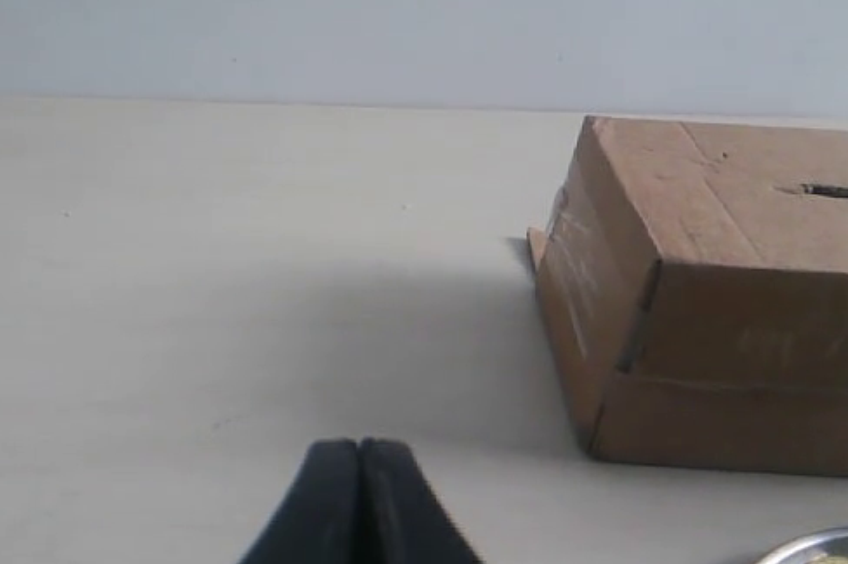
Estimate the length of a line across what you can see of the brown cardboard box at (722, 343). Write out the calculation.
True size: about 16.3 cm
Opposite edges: (716, 468), (735, 125)
Apparent size = sqrt((735 - 716)^2 + (468 - 125)^2) = 344 px
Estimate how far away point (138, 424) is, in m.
0.373
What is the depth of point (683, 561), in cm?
33.1
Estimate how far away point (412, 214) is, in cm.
54.1
